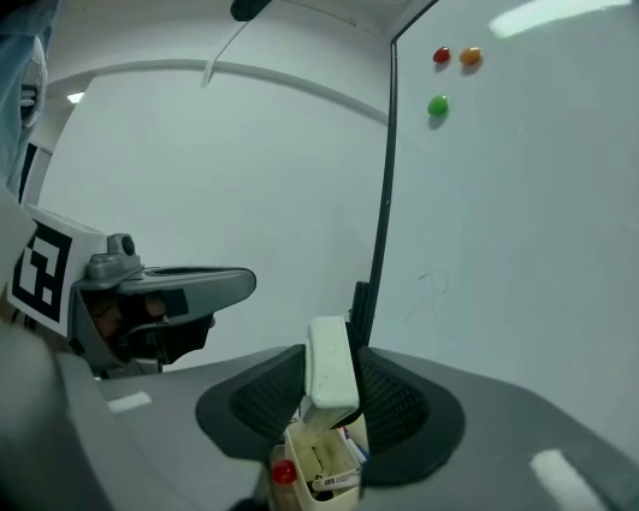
<question>What depth would a depth sensor at the camera report for the eraser at pixel (329,358)?</question>
<answer>9.8 centimetres, roughly.</answer>
<question>What depth would a depth sensor at the camera report for the point at (364,299)?</question>
<answer>23.7 centimetres, roughly.</answer>
<question>What depth would a depth sensor at the camera report for the point at (425,237)?</question>
<answer>16.3 centimetres, roughly.</answer>
<question>What depth would a depth sensor at the camera report for the point at (453,375)?</question>
<answer>5.5 centimetres, roughly.</answer>
<question>What depth would a depth sensor at the camera report for the point at (479,159)?</question>
<answer>11.0 centimetres, roughly.</answer>
<question>What depth would a depth sensor at the camera report for the point at (302,357)?</question>
<answer>10.3 centimetres, roughly.</answer>
<question>i need the depth for the point at (466,267)</question>
<answer>11.7 centimetres.</answer>
